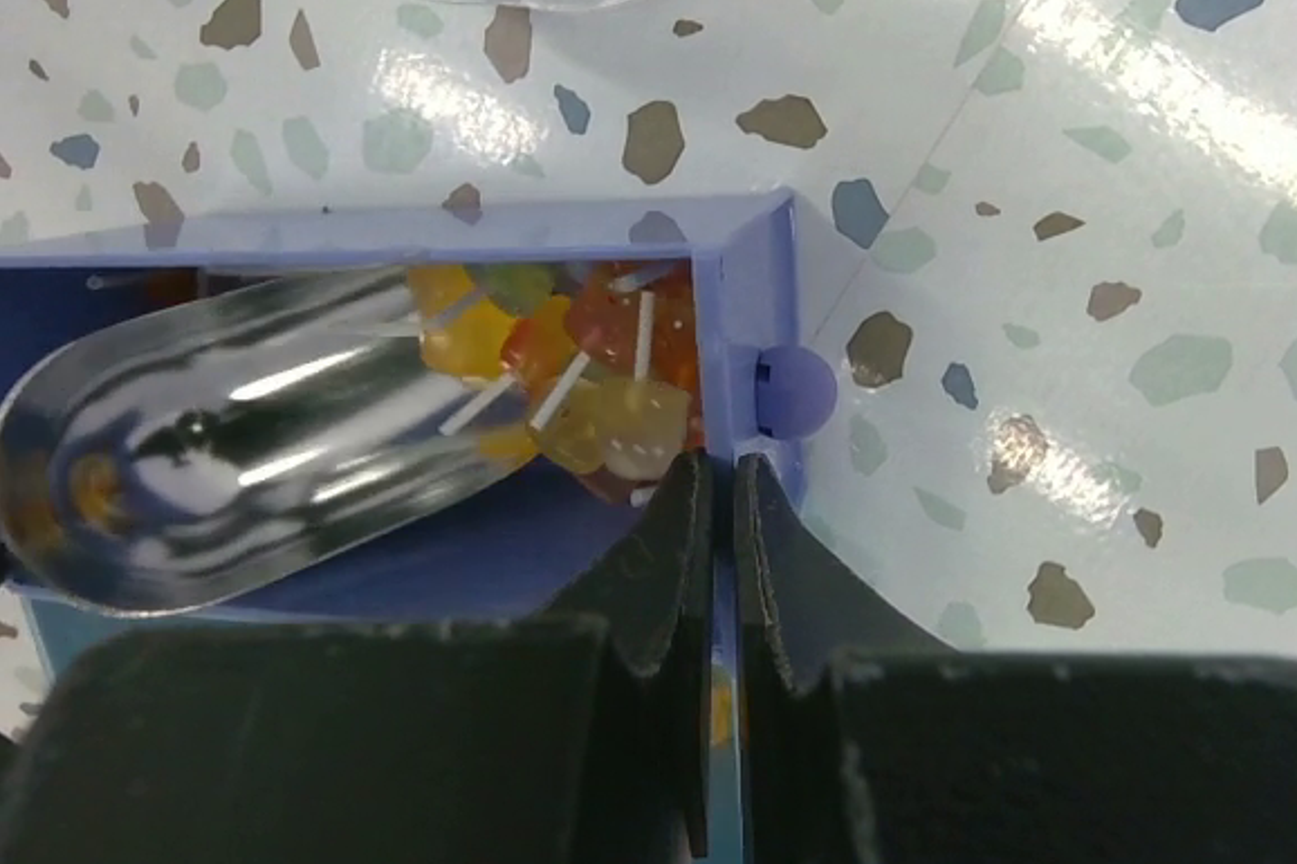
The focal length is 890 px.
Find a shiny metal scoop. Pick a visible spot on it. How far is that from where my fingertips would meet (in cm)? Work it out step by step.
Where the fingertips would meet: at (722, 474), depth ≈ 14.9 cm
Shiny metal scoop: at (212, 445), depth ≈ 17.5 cm
Forward = object depth - fingertip depth = 17.5 - 14.9 = 2.6 cm
Right of the fingertips ≈ -10.3 cm
Down from the fingertips ≈ -0.2 cm
Distance = √(forward² + right² + down²) = √(2.6² + (-10.3)² + (-0.2)²) = 10.6 cm
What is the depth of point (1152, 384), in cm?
19.6
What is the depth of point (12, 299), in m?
0.187
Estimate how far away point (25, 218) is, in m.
0.250
